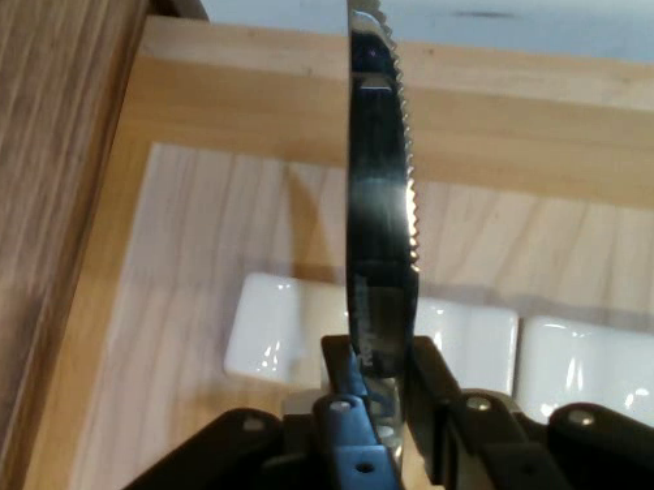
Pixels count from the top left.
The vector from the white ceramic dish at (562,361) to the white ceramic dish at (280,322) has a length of 10.1 centimetres.
